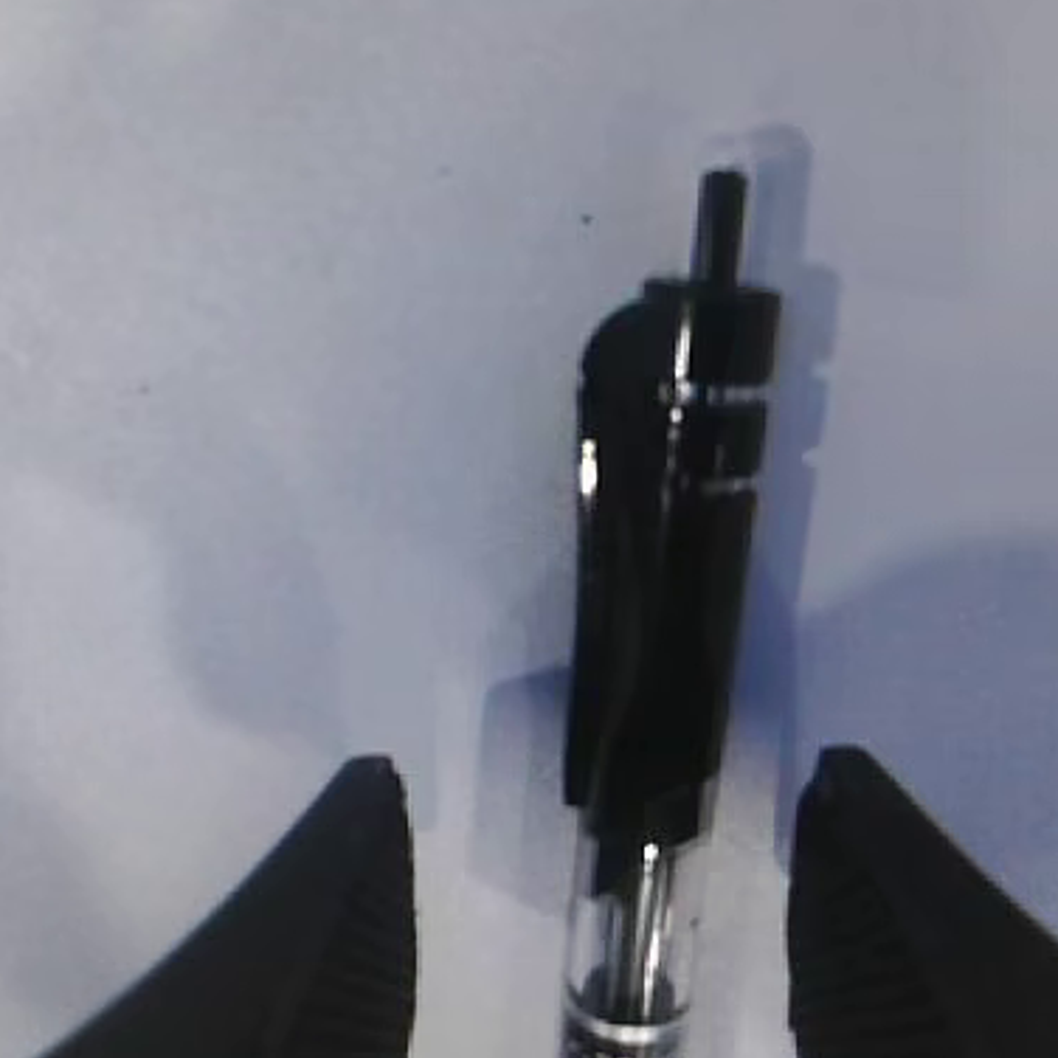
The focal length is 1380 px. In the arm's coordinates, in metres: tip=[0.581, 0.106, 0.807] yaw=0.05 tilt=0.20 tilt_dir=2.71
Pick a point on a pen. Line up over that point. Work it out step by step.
Pen: pixel (676, 372)
Spot straight below the gripper: (590, 792)
Gap right in the picture ≈ 0.007 m
Gap up in the picture ≈ 0.039 m
Picture right, in the arm's axes = (cos(yaw), sin(yaw)) = (cos(0.05), sin(0.05)) = (0.999, 0.050)
Picture up, in the arm's axes = (-sin(yaw), cos(yaw)) = (-0.050, 0.999)
Move = gap right × picture right + gap up × picture up = 0.007 × (0.999, 0.050) + 0.039 × (-0.050, 0.999) = (0.005, 0.039) m
Target = tip + move = (0.581, 0.106) + (0.005, 0.039) = (0.586, 0.145) m
Distance to move = √(0.005² + 0.039²) = 0.039 m
Lined up before the move (within 0.02 m)? 0.039 ≥ 0.02, so no
